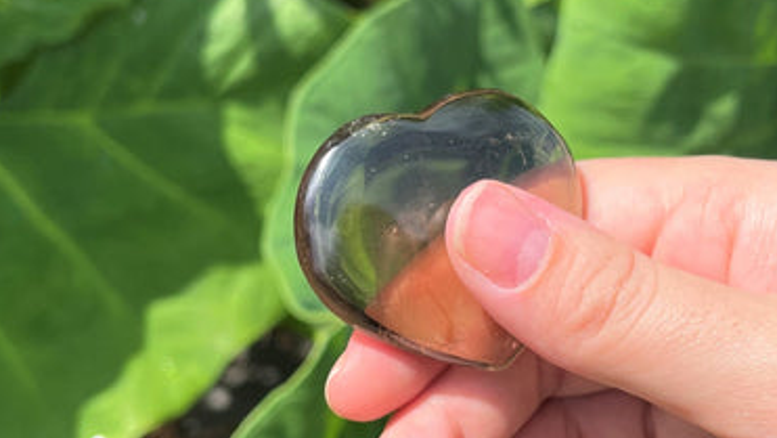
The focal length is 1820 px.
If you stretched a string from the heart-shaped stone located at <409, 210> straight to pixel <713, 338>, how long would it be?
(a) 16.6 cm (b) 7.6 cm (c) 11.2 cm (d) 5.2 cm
d
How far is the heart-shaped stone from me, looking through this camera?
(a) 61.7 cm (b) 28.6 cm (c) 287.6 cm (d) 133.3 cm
b
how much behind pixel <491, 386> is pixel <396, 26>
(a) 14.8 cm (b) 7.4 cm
b
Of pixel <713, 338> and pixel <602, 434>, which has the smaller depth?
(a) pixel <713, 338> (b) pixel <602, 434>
a
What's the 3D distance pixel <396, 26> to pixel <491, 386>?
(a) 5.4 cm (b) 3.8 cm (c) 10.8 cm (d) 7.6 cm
c
